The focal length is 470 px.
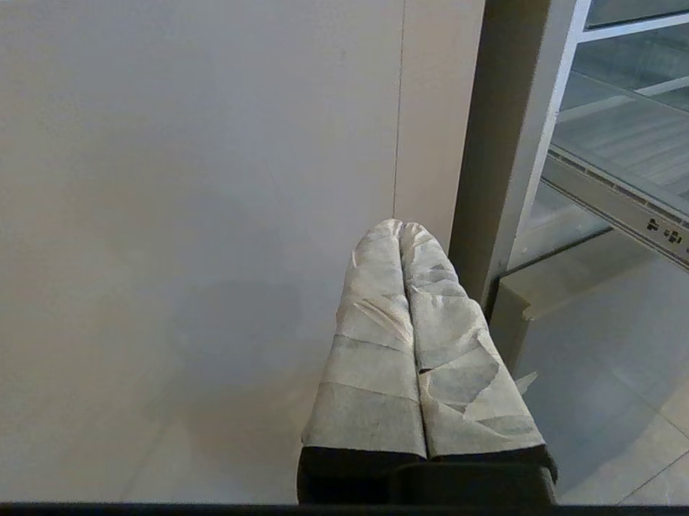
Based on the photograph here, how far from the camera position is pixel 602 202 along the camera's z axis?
444 millimetres

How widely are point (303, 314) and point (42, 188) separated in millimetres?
204

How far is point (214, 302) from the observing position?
1.056ft

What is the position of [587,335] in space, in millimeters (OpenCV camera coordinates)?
(278, 89, 544)

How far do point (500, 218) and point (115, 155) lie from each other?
33.5 centimetres

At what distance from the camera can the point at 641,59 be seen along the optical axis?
72.4 centimetres

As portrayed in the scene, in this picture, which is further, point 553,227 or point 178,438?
point 553,227

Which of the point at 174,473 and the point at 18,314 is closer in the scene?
the point at 18,314

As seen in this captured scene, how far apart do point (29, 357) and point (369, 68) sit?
10.13 inches

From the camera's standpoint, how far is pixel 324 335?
41.0 cm

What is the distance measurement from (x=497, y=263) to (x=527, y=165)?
0.107m

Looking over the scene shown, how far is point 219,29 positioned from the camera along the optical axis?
23.7 cm

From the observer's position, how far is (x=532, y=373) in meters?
0.527

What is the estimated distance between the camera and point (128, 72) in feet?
0.739

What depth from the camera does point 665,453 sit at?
111.0 cm

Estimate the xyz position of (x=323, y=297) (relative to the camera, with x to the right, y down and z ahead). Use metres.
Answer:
(-0.019, 0.031, 0.384)

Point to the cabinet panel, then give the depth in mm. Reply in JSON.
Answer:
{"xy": [150, 214], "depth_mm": 265}

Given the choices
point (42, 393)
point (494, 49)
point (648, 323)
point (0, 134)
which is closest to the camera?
point (0, 134)
